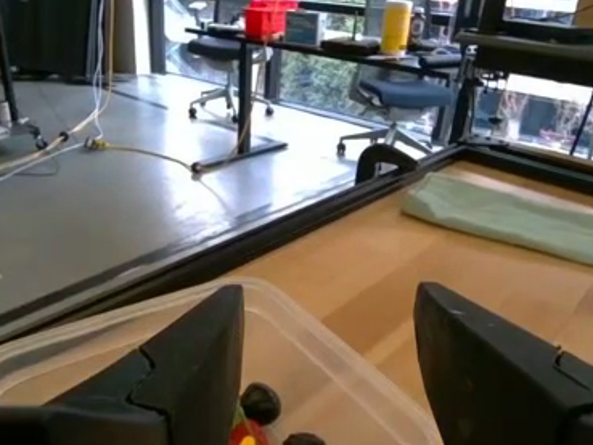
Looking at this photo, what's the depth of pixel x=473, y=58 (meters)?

1.166

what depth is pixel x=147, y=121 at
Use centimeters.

375.0

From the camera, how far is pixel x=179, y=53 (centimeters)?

484.3

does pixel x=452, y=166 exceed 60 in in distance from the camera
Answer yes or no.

No

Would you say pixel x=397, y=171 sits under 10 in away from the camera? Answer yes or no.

No

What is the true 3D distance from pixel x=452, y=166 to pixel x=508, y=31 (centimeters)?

54.8

